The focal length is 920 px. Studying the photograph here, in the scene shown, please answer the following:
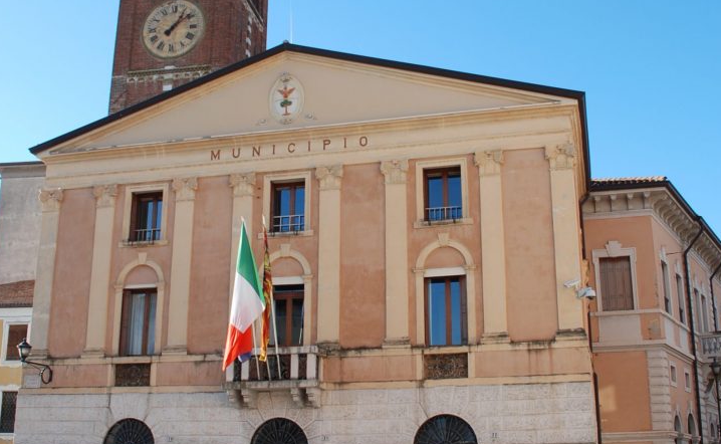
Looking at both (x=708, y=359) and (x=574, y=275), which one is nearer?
(x=574, y=275)

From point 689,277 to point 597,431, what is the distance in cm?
989

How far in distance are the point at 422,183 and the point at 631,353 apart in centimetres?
824

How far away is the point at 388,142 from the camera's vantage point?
77.9ft

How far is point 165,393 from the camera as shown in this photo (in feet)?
77.4

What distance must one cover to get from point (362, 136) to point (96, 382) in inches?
371

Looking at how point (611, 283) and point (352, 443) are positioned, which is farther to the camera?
point (611, 283)

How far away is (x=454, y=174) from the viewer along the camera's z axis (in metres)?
23.4

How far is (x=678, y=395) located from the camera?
27.0m

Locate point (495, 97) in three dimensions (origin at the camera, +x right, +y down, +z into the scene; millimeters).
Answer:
(3405, -3126, 23260)

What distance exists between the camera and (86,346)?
2464 cm

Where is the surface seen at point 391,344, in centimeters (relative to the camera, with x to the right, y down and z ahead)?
(74, 293, 2225)

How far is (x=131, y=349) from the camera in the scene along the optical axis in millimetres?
24646

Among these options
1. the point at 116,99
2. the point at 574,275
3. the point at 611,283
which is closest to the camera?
the point at 574,275

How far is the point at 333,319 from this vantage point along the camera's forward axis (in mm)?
22821

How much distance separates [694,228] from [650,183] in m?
4.56

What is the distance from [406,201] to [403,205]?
13 centimetres

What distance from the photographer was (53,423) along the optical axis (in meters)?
24.4

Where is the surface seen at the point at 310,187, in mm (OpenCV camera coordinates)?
(-1292, -901, 24055)

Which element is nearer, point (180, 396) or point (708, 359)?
point (180, 396)

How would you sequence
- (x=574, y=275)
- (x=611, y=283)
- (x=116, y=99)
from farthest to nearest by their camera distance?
(x=116, y=99), (x=611, y=283), (x=574, y=275)

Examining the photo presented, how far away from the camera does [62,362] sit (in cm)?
2470

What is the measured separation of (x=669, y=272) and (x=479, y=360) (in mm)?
9364
